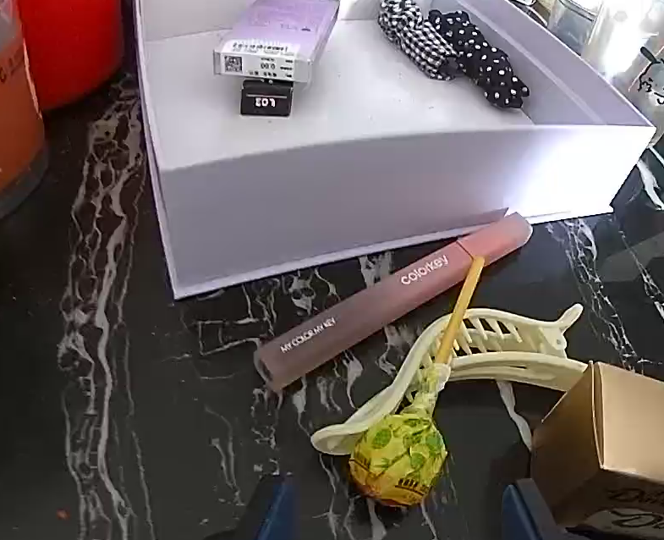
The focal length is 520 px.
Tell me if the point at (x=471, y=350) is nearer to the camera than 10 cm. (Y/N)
N

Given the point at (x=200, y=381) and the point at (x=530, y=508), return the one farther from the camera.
the point at (x=200, y=381)

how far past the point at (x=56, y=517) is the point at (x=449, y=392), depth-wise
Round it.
4 cm

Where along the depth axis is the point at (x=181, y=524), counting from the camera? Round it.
13 cm

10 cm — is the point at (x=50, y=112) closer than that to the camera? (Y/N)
N

